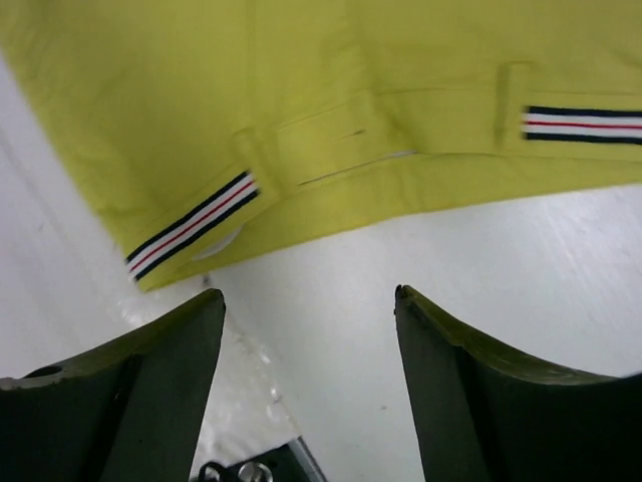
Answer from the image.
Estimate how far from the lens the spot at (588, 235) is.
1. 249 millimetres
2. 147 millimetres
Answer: 1. 249 millimetres
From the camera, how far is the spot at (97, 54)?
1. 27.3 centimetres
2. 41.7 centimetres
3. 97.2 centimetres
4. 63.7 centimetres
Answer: 1. 27.3 centimetres
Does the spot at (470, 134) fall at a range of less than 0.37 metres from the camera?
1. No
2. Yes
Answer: 2. Yes
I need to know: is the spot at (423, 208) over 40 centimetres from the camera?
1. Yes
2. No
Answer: 2. No
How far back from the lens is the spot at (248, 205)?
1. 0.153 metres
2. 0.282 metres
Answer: 2. 0.282 metres
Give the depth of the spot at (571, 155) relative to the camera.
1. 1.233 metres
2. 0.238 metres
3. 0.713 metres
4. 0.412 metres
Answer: 2. 0.238 metres
